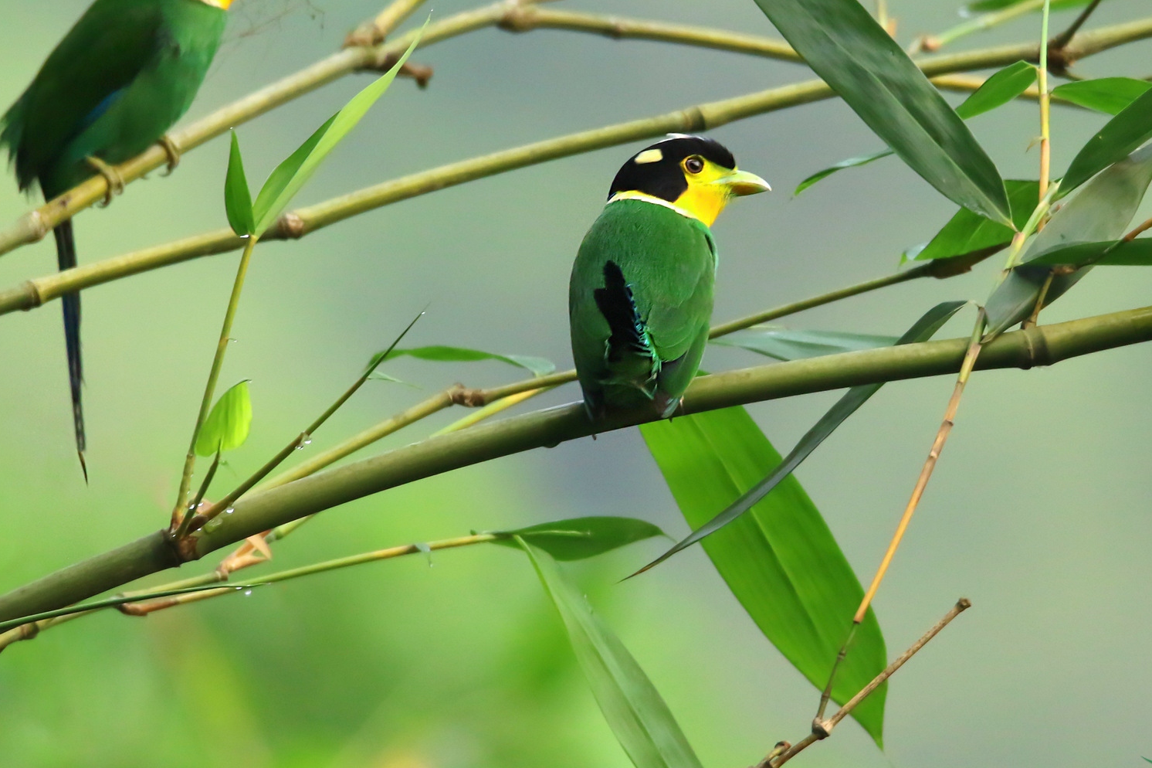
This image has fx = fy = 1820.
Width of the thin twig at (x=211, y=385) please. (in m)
0.004 meters
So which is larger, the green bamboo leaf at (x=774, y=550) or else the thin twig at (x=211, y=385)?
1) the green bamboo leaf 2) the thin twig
1
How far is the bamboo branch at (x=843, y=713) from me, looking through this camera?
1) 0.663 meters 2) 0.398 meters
1
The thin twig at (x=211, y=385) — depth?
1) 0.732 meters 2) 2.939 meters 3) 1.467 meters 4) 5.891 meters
1
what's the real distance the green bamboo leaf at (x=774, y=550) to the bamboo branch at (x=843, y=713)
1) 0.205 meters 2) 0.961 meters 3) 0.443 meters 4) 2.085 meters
1
